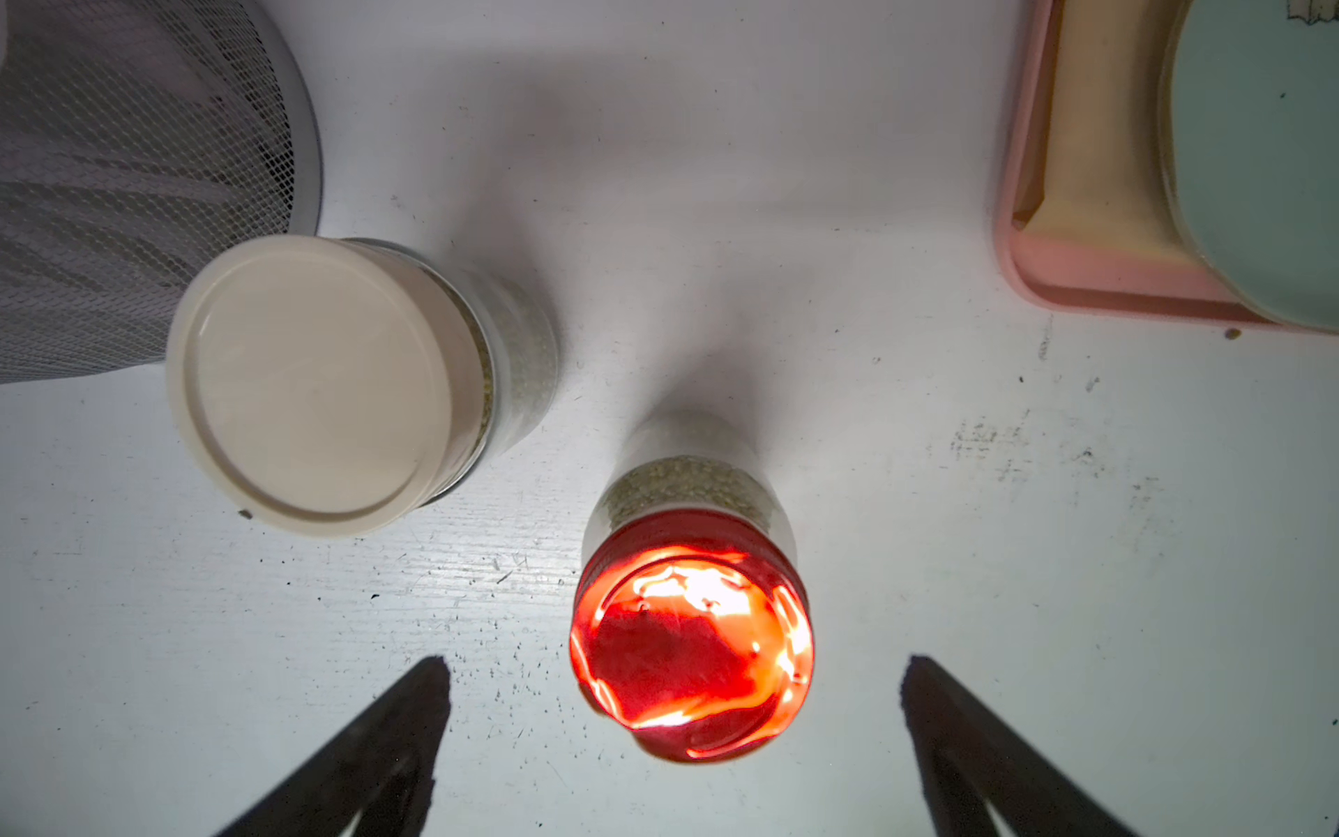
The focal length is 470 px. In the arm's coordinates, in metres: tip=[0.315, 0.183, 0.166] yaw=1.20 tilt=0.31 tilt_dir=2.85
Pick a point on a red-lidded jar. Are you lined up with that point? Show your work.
Red-lidded jar: pixel (693, 637)
Where the gripper would land: (676, 624)
Gap right in the image ≈ 0.003 m
Gap up in the image ≈ -0.003 m
Image right, in the arm's axes = (cos(yaw), sin(yaw)) = (cos(1.20), sin(1.20)) = (0.362, 0.932)
Image up, in the arm's axes = (-sin(yaw), cos(yaw)) = (-0.932, 0.362)
Move = gap right × image right + gap up × image up = 0.003 × (0.362, 0.932) + (-0.003) × (-0.932, 0.362) = (0.004, 0.002) m
New position = tip + move = (0.315, 0.183) + (0.004, 0.002) = (0.319, 0.185) m
Distance to move = √(0.004² + 0.002²) = 0.004 m
Lined up (within 0.02 m)? 0.004 < 0.02, so yes
